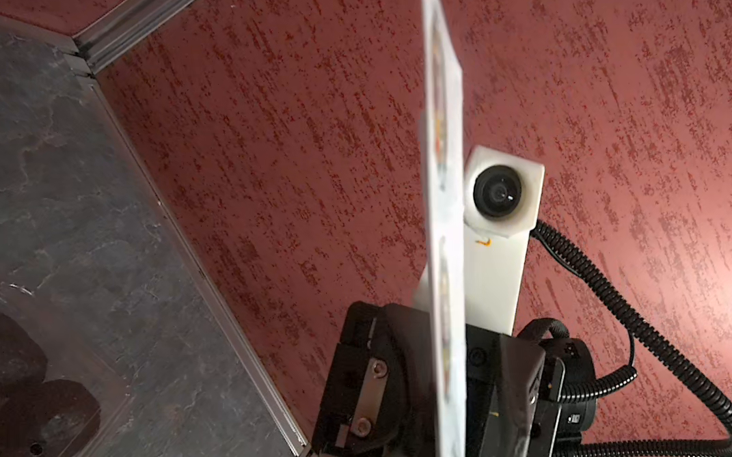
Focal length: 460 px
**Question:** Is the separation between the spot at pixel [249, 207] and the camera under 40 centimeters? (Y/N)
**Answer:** N

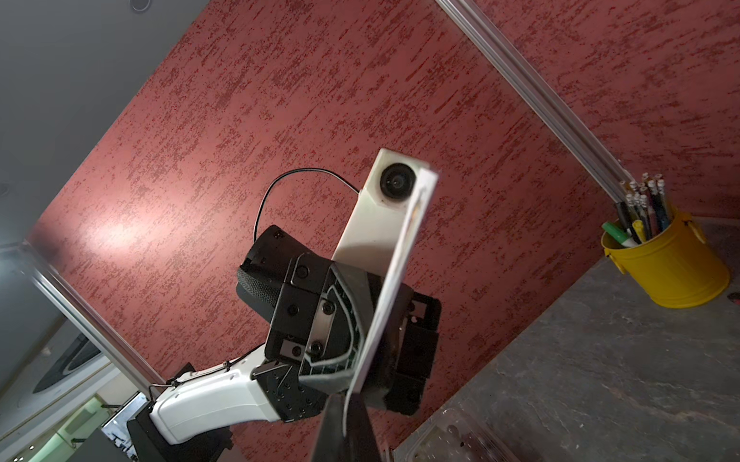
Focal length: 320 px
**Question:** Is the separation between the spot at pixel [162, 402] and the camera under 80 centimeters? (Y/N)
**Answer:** Y

